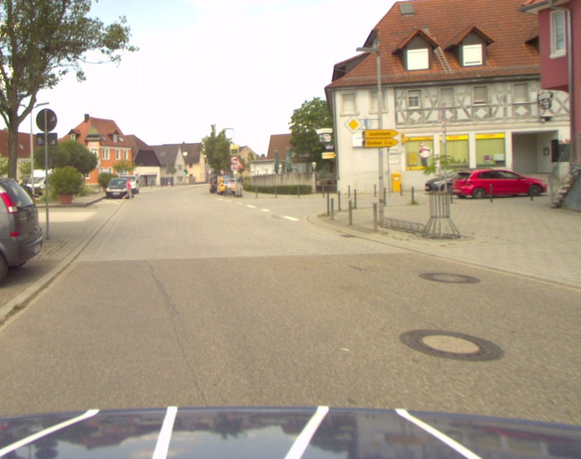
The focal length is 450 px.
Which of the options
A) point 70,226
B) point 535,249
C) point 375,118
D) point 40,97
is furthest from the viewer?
point 375,118

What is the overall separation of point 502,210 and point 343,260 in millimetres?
10664

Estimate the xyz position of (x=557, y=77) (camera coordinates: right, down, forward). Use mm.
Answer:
(9431, -5783, 19334)

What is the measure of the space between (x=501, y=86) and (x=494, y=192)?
39.0ft

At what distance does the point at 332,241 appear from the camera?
39.7 ft

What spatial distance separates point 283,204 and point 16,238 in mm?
18715

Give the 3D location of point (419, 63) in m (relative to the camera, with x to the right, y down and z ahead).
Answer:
(8.15, -11.36, 32.67)

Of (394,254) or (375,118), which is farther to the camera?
(375,118)

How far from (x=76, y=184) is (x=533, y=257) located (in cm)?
1979

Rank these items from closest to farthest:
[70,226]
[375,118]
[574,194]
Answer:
[70,226], [574,194], [375,118]

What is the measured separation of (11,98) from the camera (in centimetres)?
780

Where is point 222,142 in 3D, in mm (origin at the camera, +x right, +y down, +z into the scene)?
(-5895, -7195, 36659)

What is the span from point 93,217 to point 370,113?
21176 millimetres

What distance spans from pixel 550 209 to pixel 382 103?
659 inches

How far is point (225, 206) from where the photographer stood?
2245cm

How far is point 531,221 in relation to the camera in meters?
14.9

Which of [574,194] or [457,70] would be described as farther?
[457,70]

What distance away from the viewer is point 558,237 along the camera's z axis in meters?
12.0

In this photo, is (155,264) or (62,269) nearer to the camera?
(62,269)

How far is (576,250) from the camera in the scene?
10.4m

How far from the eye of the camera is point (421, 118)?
32441mm

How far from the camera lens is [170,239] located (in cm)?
1192

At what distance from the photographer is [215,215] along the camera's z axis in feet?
59.5
